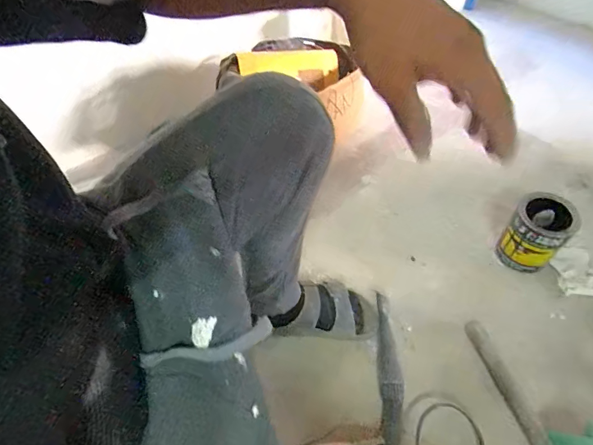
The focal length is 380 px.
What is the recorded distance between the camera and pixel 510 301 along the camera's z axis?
2.273 feet

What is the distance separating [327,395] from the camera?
2.050 ft

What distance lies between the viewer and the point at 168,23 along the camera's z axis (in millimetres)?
766

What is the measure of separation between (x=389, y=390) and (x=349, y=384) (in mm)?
66

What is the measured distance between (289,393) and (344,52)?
0.776 metres

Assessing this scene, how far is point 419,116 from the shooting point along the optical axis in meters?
0.248

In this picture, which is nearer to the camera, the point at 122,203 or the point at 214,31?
the point at 122,203

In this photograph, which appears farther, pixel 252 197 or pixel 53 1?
pixel 252 197

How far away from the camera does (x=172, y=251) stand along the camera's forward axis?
0.358 m

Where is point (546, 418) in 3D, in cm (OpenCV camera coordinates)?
(38.8, 30.4, 57.0)

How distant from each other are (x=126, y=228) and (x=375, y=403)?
476mm

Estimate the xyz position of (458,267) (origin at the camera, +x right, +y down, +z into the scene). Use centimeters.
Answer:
(33.0, 9.2, 75.2)

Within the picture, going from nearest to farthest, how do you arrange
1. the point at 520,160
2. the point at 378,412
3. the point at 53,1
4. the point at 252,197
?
the point at 53,1, the point at 252,197, the point at 378,412, the point at 520,160

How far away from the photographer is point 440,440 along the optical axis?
57.3 cm

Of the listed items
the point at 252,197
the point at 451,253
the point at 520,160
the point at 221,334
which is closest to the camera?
the point at 221,334

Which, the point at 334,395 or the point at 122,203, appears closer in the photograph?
the point at 122,203

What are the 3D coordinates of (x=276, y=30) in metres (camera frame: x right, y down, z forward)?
(-0.052, -0.516, 1.011)

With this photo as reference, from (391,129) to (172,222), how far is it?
2.254 ft

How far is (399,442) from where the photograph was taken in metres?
0.585

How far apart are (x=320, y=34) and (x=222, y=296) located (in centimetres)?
80.3

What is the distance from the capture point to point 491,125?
27.7 centimetres

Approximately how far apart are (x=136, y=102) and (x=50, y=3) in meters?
0.726

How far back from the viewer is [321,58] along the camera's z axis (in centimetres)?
86.7
